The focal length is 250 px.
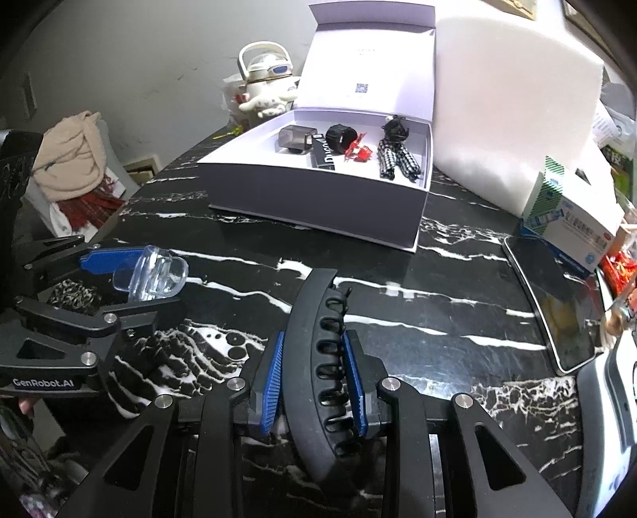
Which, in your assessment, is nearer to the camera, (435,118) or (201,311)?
(201,311)

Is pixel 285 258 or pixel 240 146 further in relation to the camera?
pixel 240 146

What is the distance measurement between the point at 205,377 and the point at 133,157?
45.38 inches

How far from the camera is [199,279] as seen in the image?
189 mm

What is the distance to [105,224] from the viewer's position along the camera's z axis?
279mm

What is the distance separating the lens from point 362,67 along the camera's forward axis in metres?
0.288

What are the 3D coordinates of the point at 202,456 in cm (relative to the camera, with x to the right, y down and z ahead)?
(-2.9, 4.7, 4.5)

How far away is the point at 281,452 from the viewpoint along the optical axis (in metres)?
0.105

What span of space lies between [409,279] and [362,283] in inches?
1.45

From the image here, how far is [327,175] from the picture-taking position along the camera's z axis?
175mm

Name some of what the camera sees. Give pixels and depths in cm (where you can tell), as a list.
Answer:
- open white box [318, 199]: 19.5 cm
- white foam block [517, 100]
- medicine box [568, 222]
- dark phone [557, 303]

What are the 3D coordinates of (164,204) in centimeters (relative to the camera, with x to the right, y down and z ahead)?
(-20.6, -9.3, 28.4)

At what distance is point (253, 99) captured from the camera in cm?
32.1

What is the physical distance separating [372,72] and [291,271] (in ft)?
1.140

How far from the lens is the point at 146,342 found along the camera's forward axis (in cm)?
15.0

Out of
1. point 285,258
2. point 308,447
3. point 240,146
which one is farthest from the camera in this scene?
point 240,146

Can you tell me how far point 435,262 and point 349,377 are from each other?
0.445 feet

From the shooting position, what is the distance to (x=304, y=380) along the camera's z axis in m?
0.097
